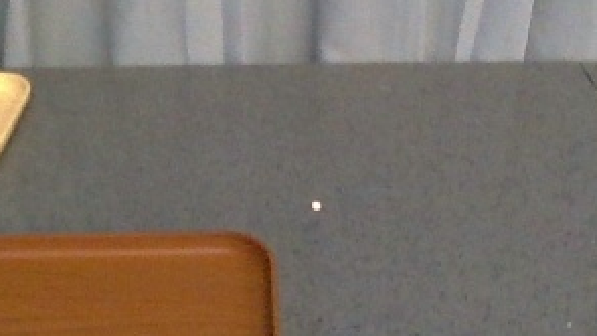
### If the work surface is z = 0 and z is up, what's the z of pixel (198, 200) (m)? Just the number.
0.000

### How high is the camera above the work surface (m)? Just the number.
0.311

